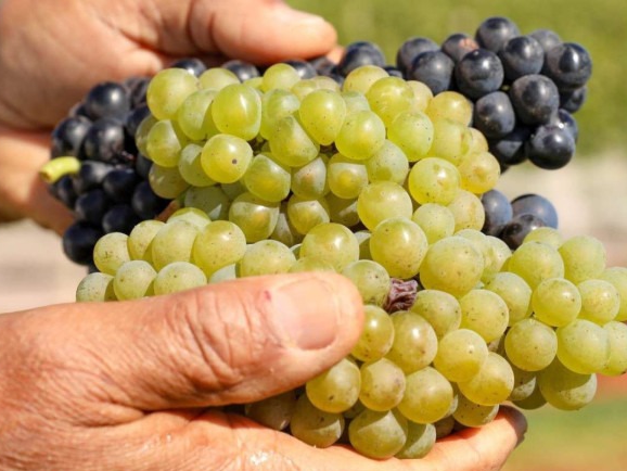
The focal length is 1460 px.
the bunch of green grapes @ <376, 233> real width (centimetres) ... 9.1
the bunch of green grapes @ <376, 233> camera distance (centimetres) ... 33.8
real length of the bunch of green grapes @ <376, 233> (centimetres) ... 12.8
